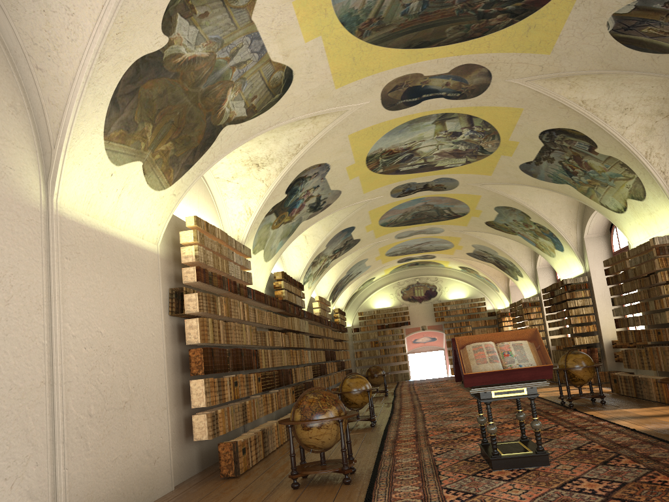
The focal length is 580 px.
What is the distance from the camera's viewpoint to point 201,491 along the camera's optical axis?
30.5 feet

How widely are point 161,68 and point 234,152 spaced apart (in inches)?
203

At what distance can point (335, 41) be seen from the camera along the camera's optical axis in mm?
10059

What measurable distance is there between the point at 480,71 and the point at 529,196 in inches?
371

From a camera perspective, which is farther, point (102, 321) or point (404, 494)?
point (102, 321)

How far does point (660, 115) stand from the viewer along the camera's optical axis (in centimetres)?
1304

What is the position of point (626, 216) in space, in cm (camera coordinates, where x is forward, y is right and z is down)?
(1634, 823, -131)

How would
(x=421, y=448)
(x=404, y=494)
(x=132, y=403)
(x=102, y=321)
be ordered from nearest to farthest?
(x=404, y=494), (x=102, y=321), (x=132, y=403), (x=421, y=448)

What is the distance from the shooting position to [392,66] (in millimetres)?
11569

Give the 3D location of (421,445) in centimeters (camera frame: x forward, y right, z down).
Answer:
(1121, 169, 354)

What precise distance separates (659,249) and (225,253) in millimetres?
9927

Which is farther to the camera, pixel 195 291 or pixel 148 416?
pixel 195 291

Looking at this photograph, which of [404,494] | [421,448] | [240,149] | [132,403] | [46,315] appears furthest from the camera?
[240,149]

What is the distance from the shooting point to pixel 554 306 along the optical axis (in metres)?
23.0

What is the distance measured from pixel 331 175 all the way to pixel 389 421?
22.9 feet

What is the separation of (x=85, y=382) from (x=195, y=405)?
3091 mm

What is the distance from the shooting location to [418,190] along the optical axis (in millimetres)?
20857

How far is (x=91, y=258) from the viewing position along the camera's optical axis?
315 inches

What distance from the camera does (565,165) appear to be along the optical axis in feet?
53.3

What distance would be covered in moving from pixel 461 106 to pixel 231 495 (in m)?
10.0

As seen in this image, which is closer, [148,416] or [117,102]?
[117,102]

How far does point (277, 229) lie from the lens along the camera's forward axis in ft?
55.0

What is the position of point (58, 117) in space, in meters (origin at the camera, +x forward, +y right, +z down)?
(7.18, -3.42, -1.80)
